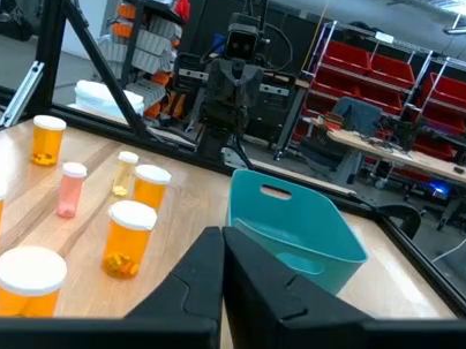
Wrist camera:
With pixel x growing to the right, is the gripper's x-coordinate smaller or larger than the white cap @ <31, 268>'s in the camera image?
Larger
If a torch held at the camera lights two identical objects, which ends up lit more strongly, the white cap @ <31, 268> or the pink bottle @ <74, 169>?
The white cap
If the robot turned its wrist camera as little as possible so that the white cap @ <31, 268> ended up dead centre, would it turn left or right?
Left
